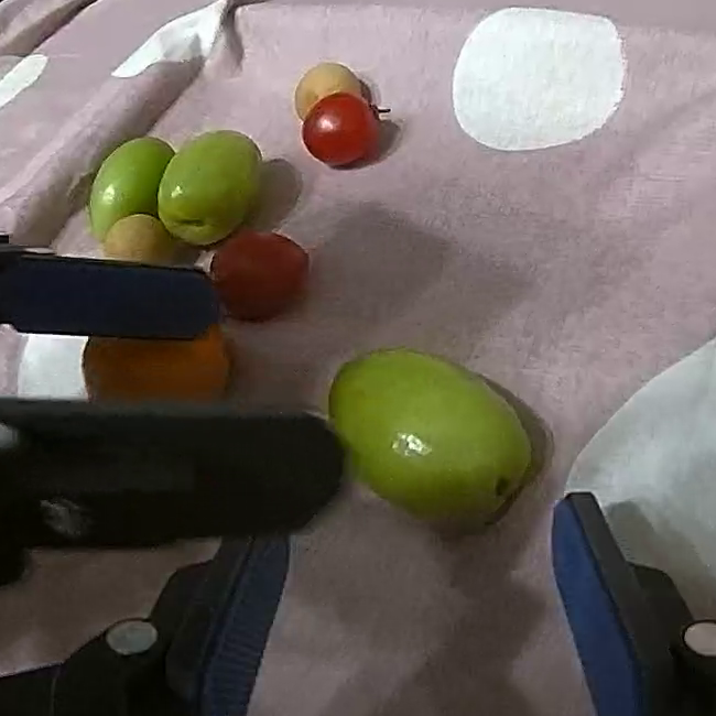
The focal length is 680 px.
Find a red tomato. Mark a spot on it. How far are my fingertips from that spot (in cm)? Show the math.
Where the fingertips would meet: pixel (432, 524), depth ≈ 12.9 cm
Red tomato: pixel (260, 272), depth ≈ 20.1 cm
Forward = object depth - fingertip depth = 20.1 - 12.9 = 7.2 cm
Right of the fingertips ≈ -5.2 cm
Down from the fingertips ≈ -5.6 cm
Distance = sqrt(forward^2 + right^2 + down^2) = sqrt(7.2^2 + (-5.2)^2 + (-5.6)^2) = 10.5 cm
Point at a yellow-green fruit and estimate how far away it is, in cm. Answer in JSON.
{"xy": [425, 432], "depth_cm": 14.5}
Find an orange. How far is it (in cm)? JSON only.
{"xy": [120, 367], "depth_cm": 16.6}
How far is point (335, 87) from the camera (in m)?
0.26
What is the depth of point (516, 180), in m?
0.23
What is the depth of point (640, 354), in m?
0.17
